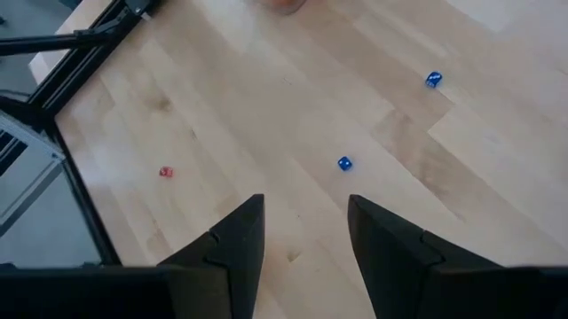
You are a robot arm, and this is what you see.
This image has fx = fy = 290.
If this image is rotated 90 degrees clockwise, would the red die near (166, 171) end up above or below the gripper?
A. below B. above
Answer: B
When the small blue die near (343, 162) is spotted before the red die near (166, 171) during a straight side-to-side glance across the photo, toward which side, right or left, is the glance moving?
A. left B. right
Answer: A
